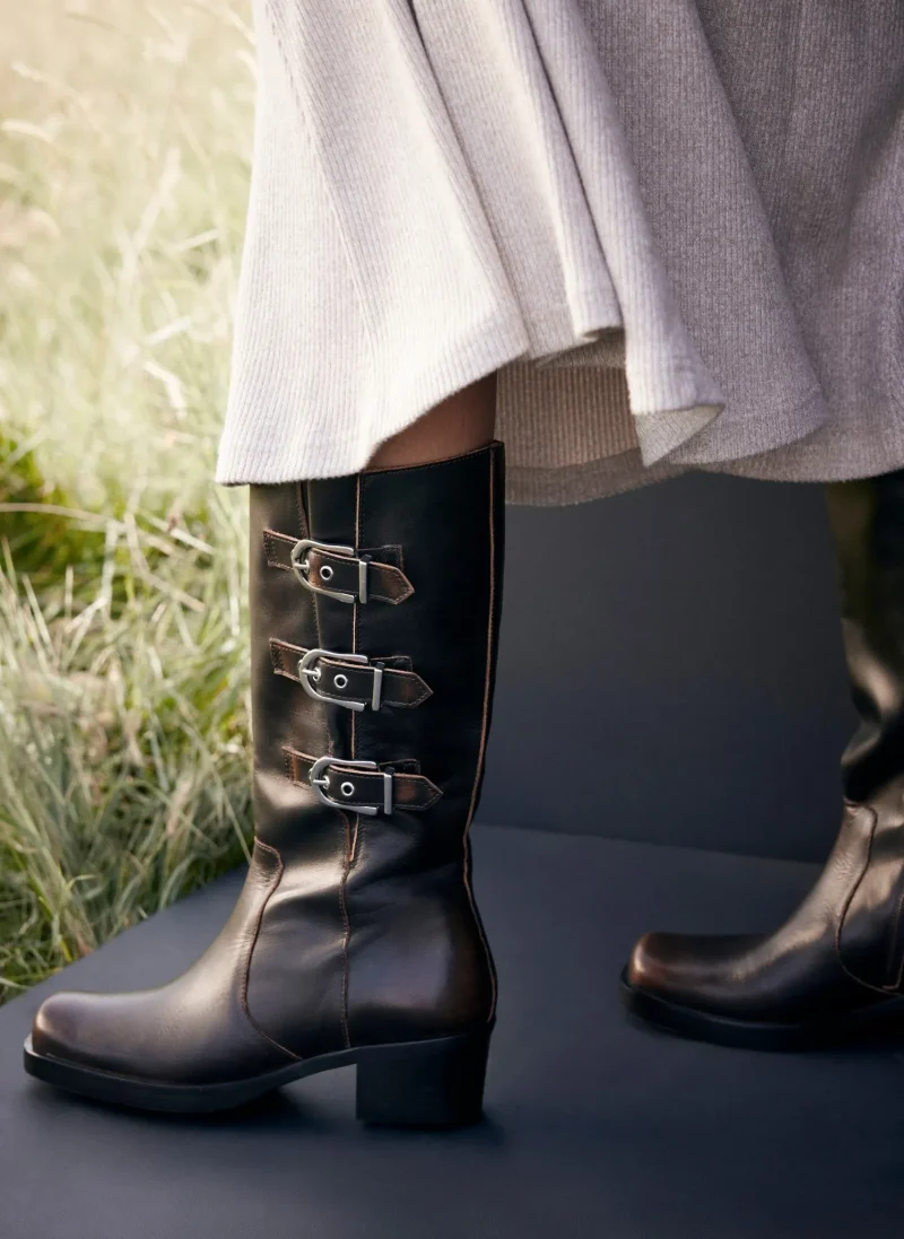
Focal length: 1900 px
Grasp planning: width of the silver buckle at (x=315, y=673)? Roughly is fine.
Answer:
3 cm
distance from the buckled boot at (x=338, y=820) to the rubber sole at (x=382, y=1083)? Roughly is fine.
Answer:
16 cm
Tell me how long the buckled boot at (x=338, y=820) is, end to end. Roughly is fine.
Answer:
40 cm
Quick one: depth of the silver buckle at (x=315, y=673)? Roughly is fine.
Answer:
114 cm
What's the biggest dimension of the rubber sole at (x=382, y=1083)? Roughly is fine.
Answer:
28 cm
